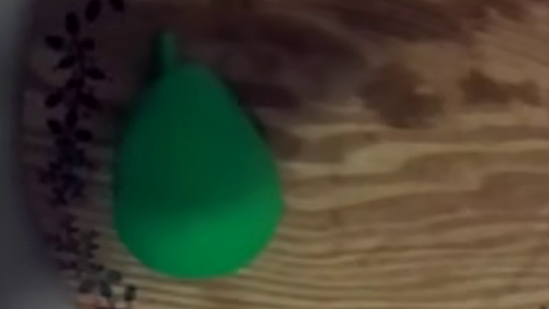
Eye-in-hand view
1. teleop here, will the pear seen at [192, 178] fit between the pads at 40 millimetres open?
Nope.
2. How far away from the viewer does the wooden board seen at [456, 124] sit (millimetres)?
305 millimetres or so.
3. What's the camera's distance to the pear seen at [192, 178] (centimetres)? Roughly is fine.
24 centimetres, roughly.
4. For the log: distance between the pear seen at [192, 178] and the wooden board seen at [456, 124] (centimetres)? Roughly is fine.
Straight line: 13 centimetres.
